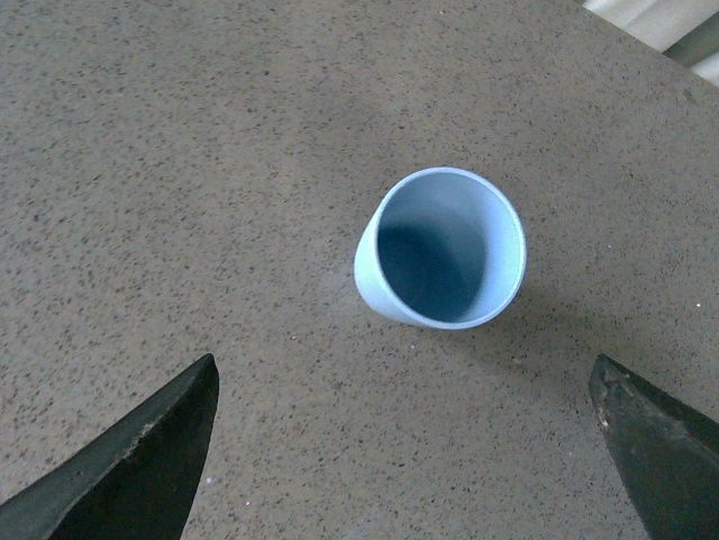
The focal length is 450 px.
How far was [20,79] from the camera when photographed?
11.01 inches

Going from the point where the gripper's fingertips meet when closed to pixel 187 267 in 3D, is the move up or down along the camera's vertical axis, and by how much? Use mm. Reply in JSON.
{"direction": "up", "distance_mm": 27}

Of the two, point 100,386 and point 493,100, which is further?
point 493,100

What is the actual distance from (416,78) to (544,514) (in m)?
0.325

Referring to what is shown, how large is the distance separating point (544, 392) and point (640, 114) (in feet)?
0.826

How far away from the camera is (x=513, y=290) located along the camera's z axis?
0.690 ft

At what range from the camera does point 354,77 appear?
1.074 feet

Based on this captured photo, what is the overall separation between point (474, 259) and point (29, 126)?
284 millimetres

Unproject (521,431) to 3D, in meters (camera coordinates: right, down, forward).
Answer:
(0.113, 0.107, 0.310)

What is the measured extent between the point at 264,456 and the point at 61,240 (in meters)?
0.180

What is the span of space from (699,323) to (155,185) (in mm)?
419

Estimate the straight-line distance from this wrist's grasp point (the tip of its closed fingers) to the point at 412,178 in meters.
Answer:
0.127

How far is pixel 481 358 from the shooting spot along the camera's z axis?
31.2cm

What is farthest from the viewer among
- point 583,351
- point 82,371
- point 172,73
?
point 583,351

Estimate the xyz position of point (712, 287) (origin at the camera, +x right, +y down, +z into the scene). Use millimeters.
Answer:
(289, 9, 363)

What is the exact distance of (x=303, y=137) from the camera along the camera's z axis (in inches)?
12.25

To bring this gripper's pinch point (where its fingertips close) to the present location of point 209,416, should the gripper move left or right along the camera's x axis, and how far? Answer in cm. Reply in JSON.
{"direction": "left", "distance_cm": 4.0}

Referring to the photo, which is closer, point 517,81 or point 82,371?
point 82,371

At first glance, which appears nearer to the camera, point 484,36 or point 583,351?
point 583,351

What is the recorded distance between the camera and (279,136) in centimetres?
30.8

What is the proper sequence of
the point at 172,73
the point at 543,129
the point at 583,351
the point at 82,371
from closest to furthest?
the point at 82,371, the point at 172,73, the point at 583,351, the point at 543,129

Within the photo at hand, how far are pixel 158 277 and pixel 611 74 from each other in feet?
1.289

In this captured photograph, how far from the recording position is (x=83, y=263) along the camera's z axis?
10.61 inches

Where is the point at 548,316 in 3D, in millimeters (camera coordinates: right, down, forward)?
(139, 29, 328)

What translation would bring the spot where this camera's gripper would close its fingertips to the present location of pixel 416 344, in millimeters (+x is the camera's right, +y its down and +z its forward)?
(30, 24, 202)

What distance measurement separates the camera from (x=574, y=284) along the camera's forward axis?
0.337 metres

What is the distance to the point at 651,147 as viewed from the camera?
374 millimetres
